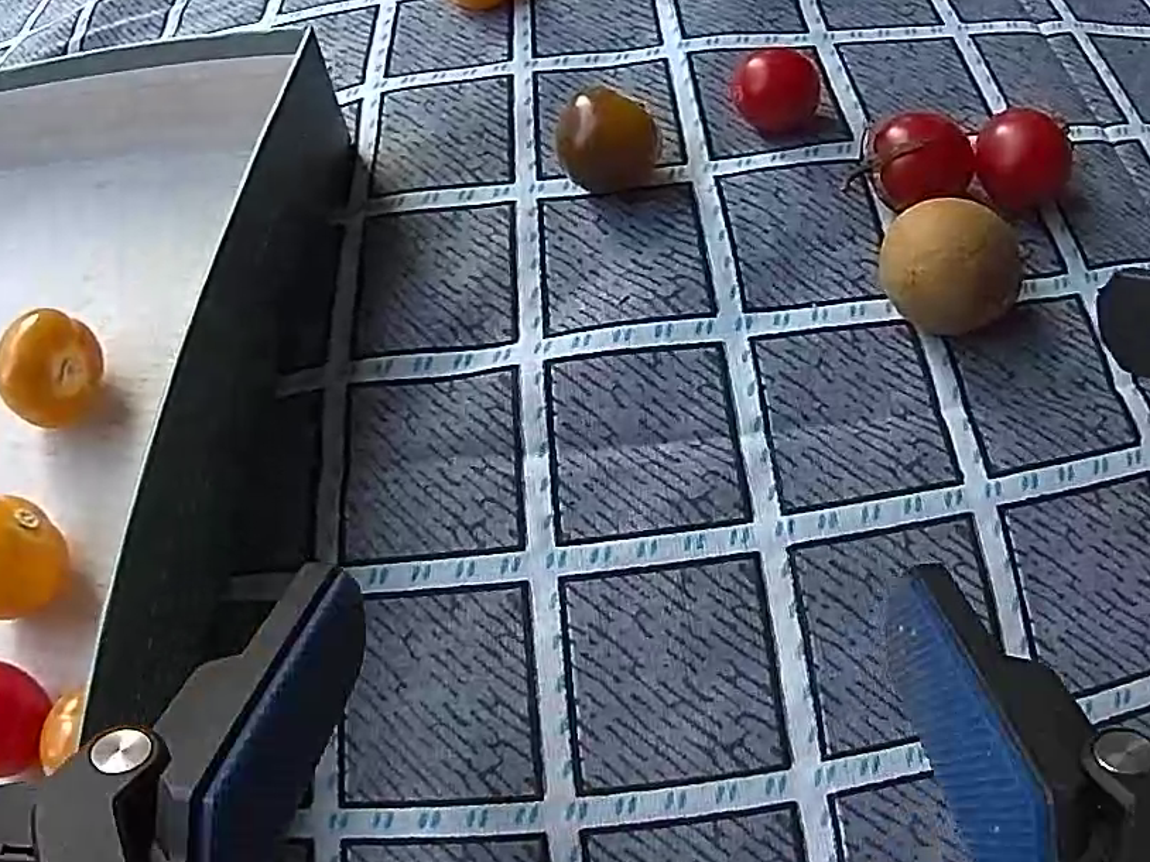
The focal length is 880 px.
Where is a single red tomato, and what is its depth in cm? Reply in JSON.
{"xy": [774, 89], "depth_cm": 18.5}
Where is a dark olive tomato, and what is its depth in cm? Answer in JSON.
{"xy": [605, 137], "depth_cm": 17.7}
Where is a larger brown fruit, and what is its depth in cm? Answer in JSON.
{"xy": [951, 264], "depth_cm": 15.0}
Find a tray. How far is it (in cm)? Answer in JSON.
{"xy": [222, 283], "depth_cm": 14.0}
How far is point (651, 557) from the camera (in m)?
0.144
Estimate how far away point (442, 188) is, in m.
0.190
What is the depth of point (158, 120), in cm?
19.4
